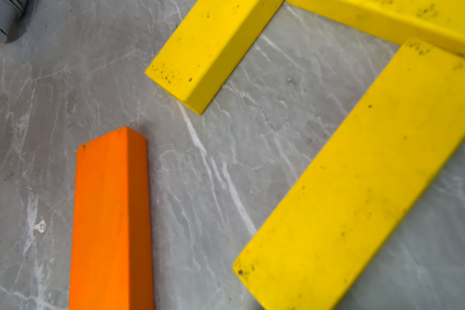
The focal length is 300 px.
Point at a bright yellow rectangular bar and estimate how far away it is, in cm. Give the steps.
Location: (339, 213)
Opposite edges: (265, 309), (458, 57)
Size in the image = sqrt((458 - 265)^2 + (309 - 57)^2) = 317 px
Actual size ≈ 9.4 cm
Depth = focal length * actual size / size in the image = 300 * 9.4 / 317 = 8.9 cm
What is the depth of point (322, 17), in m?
0.13
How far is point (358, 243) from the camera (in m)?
0.09
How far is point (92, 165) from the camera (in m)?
0.13
